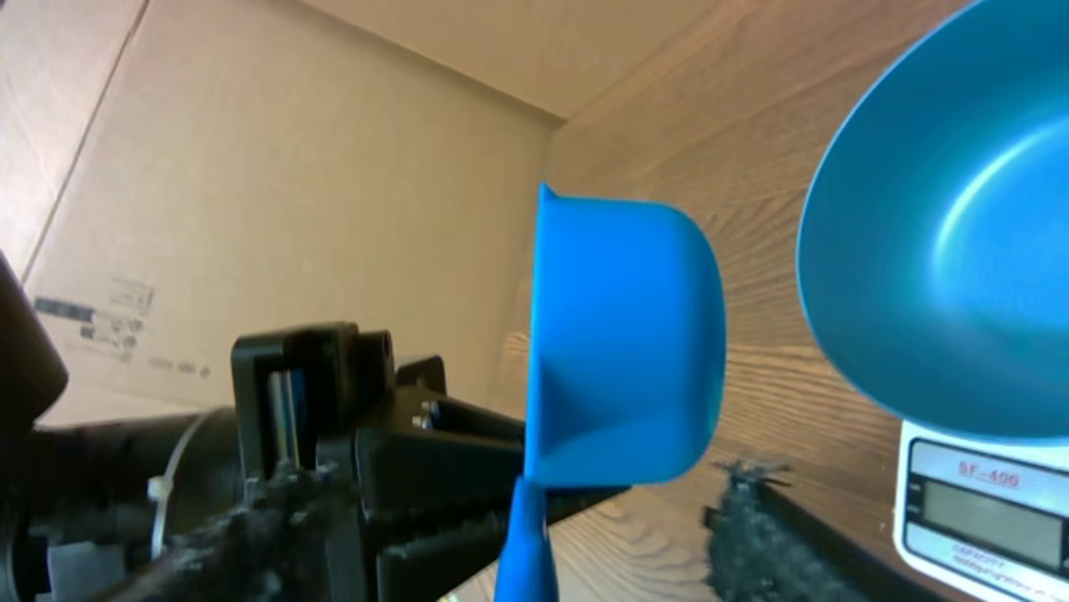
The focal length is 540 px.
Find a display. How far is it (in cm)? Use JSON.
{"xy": [1019, 529], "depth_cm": 22.4}
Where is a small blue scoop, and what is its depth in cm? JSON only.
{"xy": [628, 343], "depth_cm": 12.2}
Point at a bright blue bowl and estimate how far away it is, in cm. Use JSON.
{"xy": [932, 233], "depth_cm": 26.1}
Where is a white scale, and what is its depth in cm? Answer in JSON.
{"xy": [981, 499], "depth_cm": 23.7}
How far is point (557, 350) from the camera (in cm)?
12.2
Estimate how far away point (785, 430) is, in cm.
36.3
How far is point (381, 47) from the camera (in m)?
0.86
